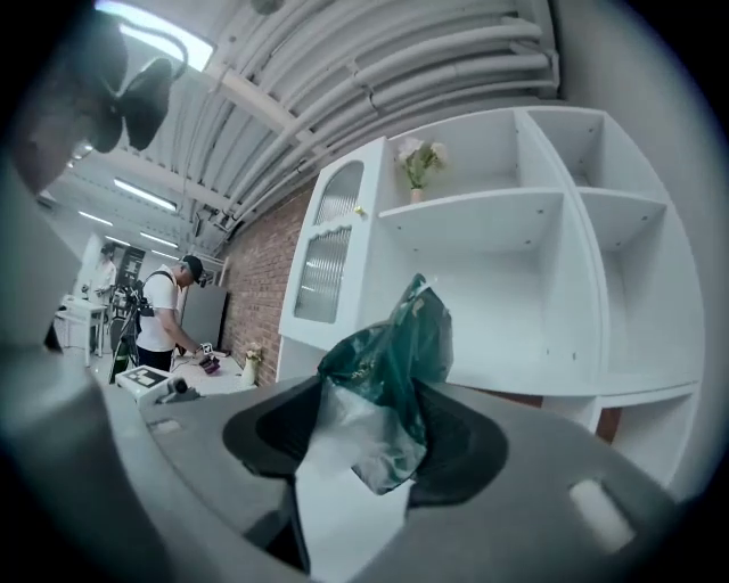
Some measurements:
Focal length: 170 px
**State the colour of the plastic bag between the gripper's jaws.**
Dark green

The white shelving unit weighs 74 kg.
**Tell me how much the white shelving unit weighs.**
The white shelving unit weighs 74 kg.

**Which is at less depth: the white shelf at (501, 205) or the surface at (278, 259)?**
the white shelf at (501, 205)

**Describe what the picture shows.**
A gripper holds a crumpled plastic bag in front of a white shelving unit, while a person in a cap works at a table beside a brick wall in the background.

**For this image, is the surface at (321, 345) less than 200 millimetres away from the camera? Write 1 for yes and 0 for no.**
0

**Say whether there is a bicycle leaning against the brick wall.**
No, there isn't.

